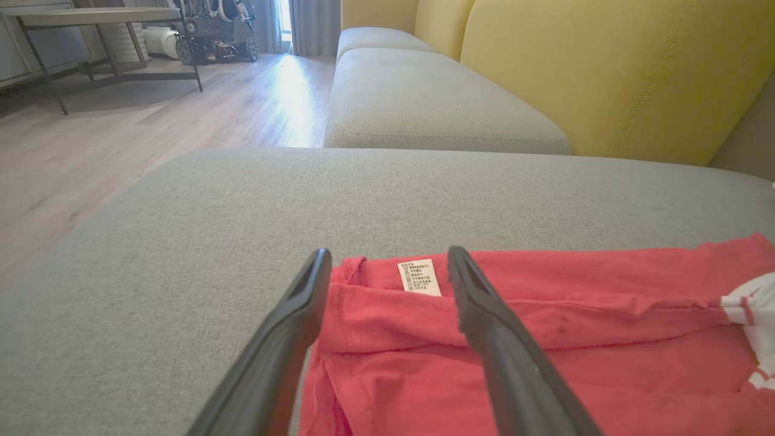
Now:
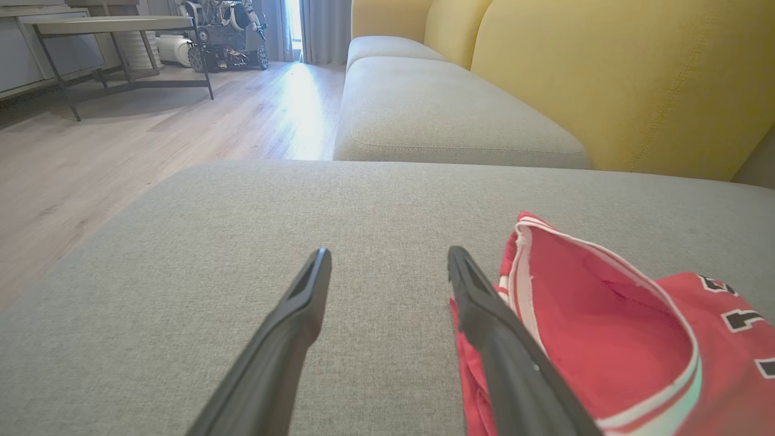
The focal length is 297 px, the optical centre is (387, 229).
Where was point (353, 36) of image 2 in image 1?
[343, 28]
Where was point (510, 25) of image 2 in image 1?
[497, 16]
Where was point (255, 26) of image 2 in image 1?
[244, 18]
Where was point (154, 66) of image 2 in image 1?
[141, 58]
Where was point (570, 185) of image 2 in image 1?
[546, 168]
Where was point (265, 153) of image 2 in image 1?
[256, 145]
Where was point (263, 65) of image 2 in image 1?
[252, 57]
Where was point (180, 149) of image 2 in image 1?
[170, 142]
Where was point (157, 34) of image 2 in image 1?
[144, 26]
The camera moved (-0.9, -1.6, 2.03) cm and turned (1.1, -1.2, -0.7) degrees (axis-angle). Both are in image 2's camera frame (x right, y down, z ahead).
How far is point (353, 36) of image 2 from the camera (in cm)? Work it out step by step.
Same point in image 1: (343, 28)
Lens distortion: small
With the camera's turn undone = (343, 28) rotated by (-1.1, 1.2, 0.7) degrees = (352, 36)
Disparity in x = 352 - 353 = -1 px, too small to triangulate
Depth ~ 251.3 cm
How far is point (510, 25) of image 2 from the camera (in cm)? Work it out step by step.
Same point in image 1: (497, 16)
Lens distortion: small
With the camera's turn undone = (497, 16) rotated by (-1.1, 1.2, 0.7) degrees = (505, 24)
Disparity in x = 505 - 510 = -5 px, too small to triangulate
Depth ~ 108.6 cm
